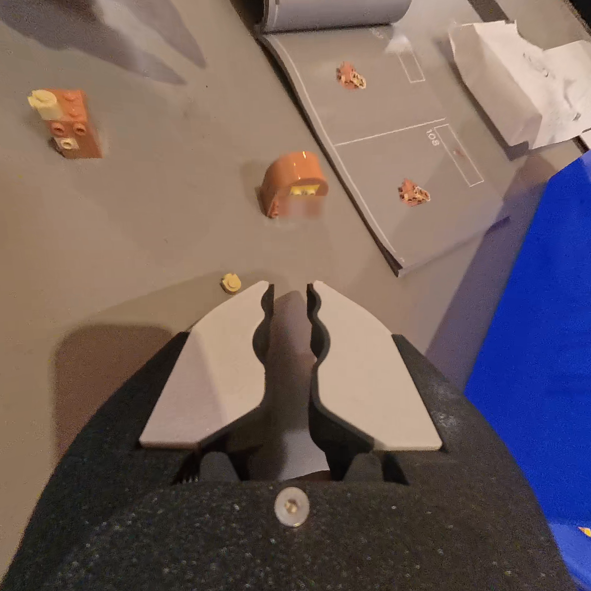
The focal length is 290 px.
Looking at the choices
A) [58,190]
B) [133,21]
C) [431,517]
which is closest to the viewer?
[431,517]

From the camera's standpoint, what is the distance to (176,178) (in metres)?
0.160

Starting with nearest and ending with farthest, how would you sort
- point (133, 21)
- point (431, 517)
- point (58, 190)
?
point (431, 517)
point (58, 190)
point (133, 21)

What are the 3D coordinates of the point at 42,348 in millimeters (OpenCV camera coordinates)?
(-106, 22, 119)

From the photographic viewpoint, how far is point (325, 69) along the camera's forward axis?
209 mm

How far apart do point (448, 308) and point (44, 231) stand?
0.225m

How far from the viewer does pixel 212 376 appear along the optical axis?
78mm

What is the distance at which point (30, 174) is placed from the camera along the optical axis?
0.138 metres

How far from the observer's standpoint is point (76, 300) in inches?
5.04

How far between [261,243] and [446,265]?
0.127 metres

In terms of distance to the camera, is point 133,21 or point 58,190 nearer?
point 58,190

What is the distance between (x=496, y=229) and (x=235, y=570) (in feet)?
0.860

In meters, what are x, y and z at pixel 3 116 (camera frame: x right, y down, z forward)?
(-0.141, -0.086, 0.142)

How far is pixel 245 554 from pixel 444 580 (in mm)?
29

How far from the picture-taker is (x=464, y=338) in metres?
0.186

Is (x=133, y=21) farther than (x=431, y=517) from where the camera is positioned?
Yes

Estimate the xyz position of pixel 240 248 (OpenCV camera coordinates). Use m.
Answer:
(-0.030, -0.026, 0.159)

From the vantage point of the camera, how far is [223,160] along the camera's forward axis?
0.172 meters

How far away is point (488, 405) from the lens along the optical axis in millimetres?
147

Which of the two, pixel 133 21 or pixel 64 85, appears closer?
pixel 64 85

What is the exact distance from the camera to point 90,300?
0.130 metres

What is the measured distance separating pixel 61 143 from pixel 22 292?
0.070m

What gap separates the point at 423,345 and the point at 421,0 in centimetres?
33.2
